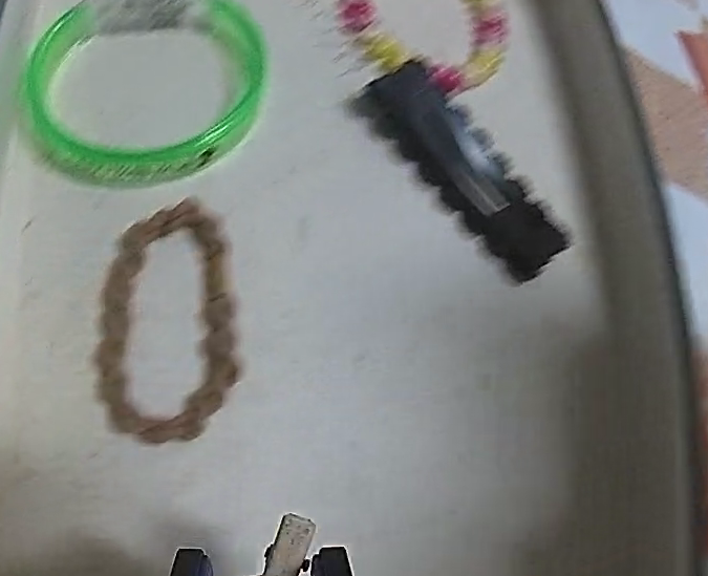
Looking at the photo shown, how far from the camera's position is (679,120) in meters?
0.26

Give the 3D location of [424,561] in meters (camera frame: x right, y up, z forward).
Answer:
(0.021, -0.076, 0.171)

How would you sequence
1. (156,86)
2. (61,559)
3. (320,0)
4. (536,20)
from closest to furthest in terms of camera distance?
(61,559) < (156,86) < (320,0) < (536,20)

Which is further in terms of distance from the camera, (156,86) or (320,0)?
(320,0)

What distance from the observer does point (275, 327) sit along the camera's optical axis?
182mm

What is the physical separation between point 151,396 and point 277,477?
4.1 centimetres

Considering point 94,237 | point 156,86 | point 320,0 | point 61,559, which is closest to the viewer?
point 61,559

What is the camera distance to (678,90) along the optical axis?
0.27 meters

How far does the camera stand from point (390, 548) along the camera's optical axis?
170 mm

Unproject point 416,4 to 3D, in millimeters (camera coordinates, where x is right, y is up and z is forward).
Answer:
(27, 111, 235)

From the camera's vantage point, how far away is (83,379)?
165mm

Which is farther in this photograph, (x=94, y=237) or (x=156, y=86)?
(x=156, y=86)

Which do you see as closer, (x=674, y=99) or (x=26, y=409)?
(x=26, y=409)

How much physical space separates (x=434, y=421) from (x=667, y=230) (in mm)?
98

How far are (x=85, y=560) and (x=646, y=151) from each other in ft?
0.70

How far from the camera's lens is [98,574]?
0.15 m

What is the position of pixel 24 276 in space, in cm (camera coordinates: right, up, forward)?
(-9.4, 0.6, 17.1)

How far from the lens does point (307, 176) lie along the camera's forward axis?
19.9 cm

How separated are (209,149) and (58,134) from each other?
4.5 centimetres

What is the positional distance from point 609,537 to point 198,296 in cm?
14.9

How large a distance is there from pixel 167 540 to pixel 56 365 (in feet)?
0.19

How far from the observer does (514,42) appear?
0.24 meters

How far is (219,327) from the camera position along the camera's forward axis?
178 mm
